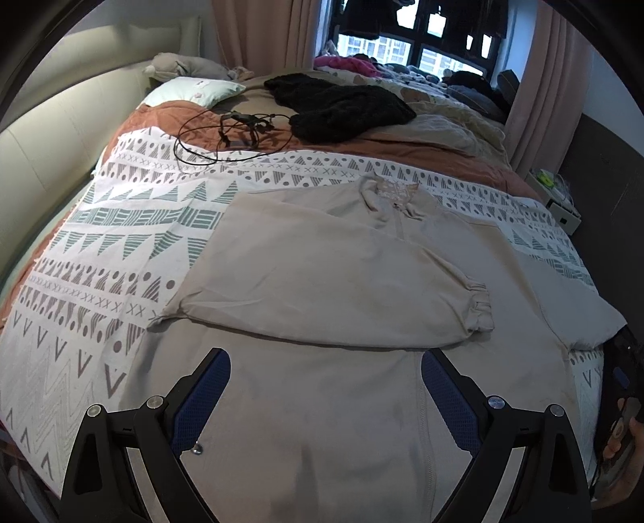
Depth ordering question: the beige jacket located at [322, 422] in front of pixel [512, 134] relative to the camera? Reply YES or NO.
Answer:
YES
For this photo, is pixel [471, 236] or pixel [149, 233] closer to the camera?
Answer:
pixel [149, 233]
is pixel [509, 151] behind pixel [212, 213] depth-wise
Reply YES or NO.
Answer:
YES
